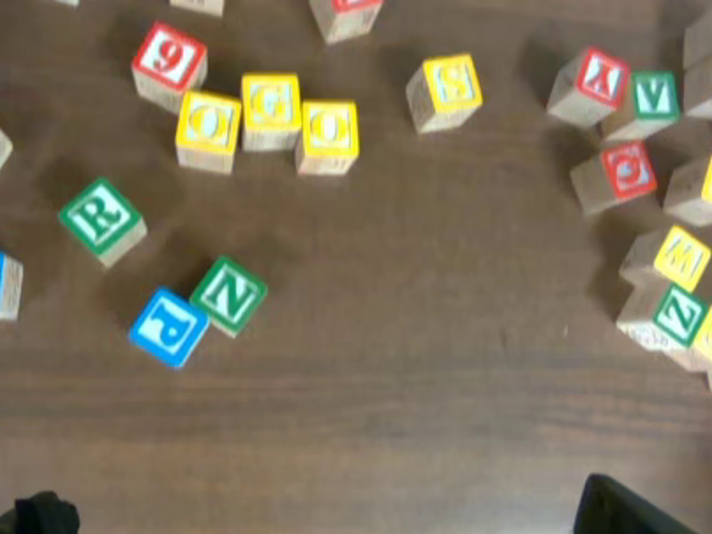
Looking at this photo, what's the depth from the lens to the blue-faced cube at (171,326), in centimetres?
28.7

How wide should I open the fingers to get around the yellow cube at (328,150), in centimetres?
3.2

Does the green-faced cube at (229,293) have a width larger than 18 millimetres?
Yes

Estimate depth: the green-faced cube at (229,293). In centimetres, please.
29.4

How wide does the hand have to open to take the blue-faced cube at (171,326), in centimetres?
3.0

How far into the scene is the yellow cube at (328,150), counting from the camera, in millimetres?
309

